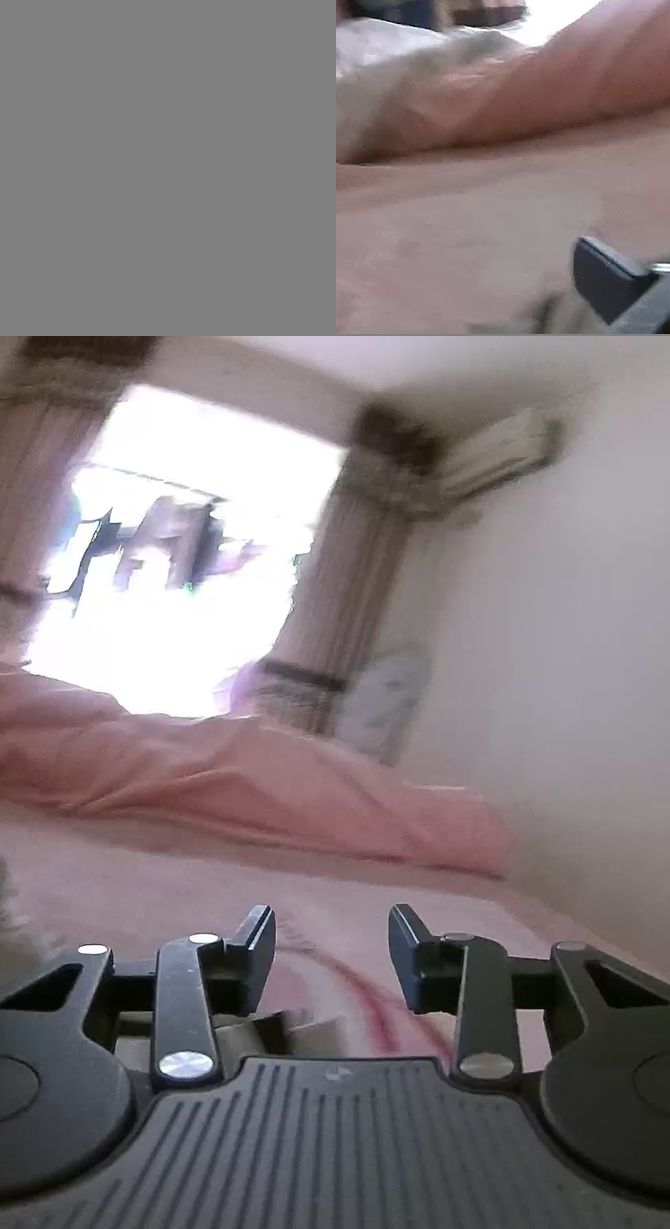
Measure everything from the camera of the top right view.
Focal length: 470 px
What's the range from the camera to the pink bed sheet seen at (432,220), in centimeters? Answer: approximately 45.8 centimeters
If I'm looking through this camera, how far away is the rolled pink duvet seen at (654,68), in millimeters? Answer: approximately 657 millimeters
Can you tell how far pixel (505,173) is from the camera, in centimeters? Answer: approximately 54.7 centimeters
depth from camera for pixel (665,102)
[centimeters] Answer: approximately 67.4 centimeters
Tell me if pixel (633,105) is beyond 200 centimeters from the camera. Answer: no
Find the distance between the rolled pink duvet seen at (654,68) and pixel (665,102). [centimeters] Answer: approximately 5.4 centimeters
